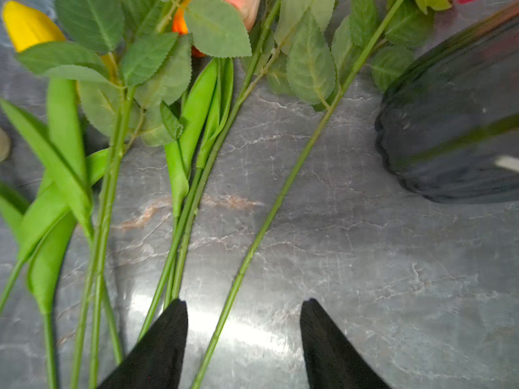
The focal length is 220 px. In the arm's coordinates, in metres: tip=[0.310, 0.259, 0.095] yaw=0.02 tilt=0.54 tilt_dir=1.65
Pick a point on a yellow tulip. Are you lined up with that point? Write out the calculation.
Yellow tulip: pixel (31, 29)
Where the gripper would land: (246, 265)
Gap right in the picture: about -0.152 m
Gap up in the picture: about 0.159 m
Picture right, in the arm's axes = (cos(yaw), sin(yaw)) = (cos(0.02), sin(0.02)) = (1.000, 0.020)
Picture up, in the arm's axes = (-sin(yaw), cos(yaw)) = (-0.020, 1.000)
Move = gap right * picture right + gap up * picture up = -0.152 * (1.000, 0.020) + 0.159 * (-0.020, 1.000) = (-0.155, 0.156) m
New position = tip + move = (0.310, 0.259) + (-0.155, 0.156) = (0.155, 0.415) m
Distance to move = sqrt((-0.155)^2 + 0.156^2) = 0.220 m
Lined up (within 0.02 m)? 0.220 >= 0.02, so no
